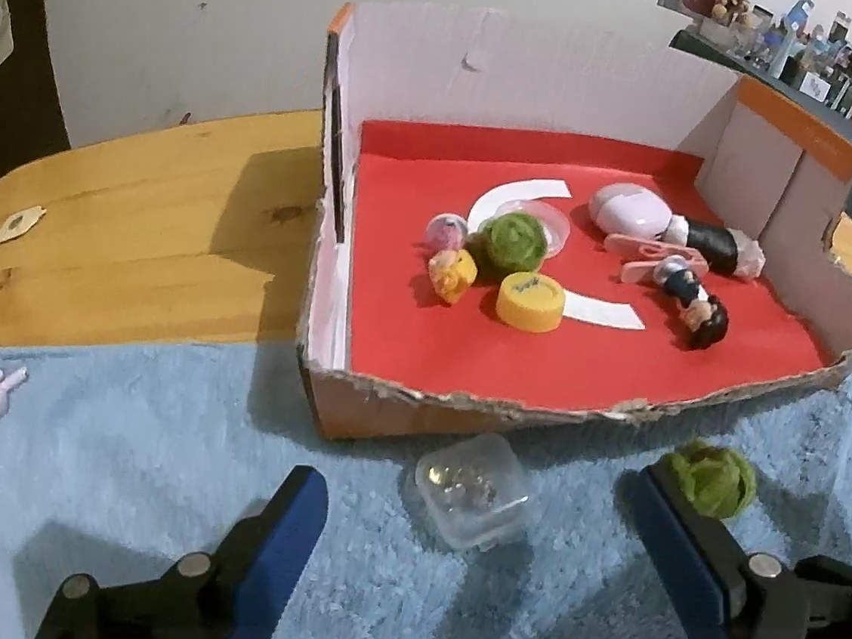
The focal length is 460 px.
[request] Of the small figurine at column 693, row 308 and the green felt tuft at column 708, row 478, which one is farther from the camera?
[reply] the small figurine
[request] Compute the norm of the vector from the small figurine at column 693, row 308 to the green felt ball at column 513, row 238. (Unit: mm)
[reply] 93 millimetres
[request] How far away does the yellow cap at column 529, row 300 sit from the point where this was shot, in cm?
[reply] 19 centimetres
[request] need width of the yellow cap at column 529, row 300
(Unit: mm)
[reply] 29 millimetres
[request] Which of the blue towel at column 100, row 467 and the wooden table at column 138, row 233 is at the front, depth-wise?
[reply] the blue towel
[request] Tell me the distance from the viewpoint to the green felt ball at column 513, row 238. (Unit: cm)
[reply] 20 centimetres
